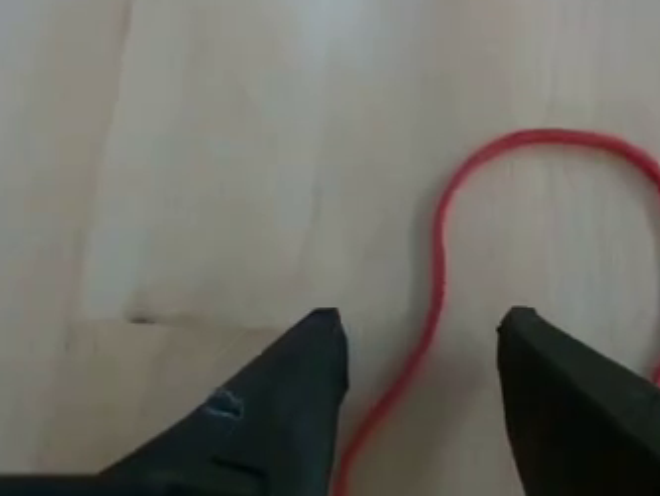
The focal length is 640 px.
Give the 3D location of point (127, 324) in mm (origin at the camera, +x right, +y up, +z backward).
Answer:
(-37, -14, -120)

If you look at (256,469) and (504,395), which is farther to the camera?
(504,395)

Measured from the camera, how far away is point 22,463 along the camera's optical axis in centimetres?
11.4

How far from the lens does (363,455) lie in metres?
0.112

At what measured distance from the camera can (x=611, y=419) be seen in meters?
0.068

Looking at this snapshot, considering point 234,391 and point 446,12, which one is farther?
point 446,12

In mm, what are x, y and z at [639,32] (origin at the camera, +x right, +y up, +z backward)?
(66, 46, -133)

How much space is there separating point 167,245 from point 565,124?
3.24 inches

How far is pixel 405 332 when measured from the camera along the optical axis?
0.117 metres

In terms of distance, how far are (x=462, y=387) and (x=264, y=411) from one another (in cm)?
5.4

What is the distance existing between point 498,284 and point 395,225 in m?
0.022

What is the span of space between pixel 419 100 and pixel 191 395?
2.84 inches

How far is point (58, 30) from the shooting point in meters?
0.138

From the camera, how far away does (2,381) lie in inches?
4.64

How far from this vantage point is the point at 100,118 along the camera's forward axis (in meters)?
0.132

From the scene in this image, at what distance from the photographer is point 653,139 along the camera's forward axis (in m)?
0.126

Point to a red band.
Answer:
(571, 237)
